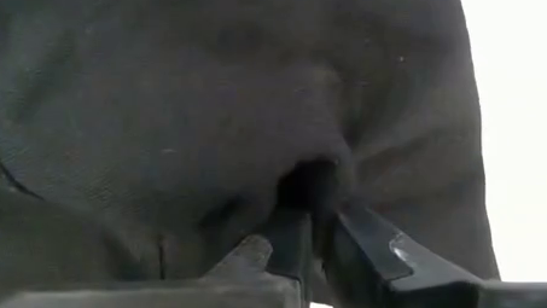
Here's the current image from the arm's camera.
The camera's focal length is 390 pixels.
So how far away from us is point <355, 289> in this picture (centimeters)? 7.2
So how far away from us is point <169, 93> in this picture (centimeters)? 9.9
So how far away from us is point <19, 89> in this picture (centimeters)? 9.5
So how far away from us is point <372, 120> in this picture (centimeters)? 10.8
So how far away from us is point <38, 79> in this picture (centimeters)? 9.5
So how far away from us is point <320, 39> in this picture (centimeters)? 10.2
